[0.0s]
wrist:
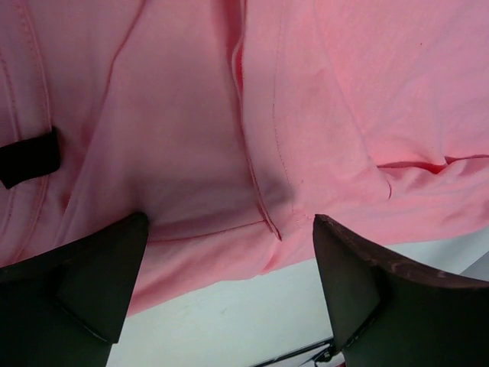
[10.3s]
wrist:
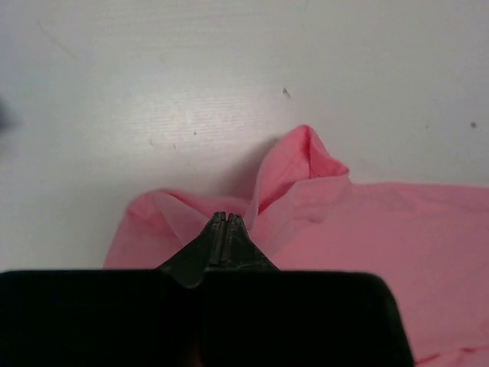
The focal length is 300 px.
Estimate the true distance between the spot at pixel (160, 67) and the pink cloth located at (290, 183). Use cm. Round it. Estimated: 15 centimetres.
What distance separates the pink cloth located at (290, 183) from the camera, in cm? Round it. 26 centimetres or so.
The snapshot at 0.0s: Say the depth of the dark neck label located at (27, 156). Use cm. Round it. About 10 centimetres from the camera.
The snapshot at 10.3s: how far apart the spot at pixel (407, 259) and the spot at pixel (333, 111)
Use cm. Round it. That's roughly 17 centimetres.
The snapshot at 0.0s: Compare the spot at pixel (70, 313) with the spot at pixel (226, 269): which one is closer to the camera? Going with the spot at pixel (70, 313).
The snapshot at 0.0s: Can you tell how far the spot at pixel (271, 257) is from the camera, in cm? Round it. The depth is 21 centimetres.
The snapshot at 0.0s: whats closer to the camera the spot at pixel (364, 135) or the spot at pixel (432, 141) The spot at pixel (364, 135) is nearer the lens.
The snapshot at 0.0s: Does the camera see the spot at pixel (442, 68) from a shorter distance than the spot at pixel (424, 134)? Yes.
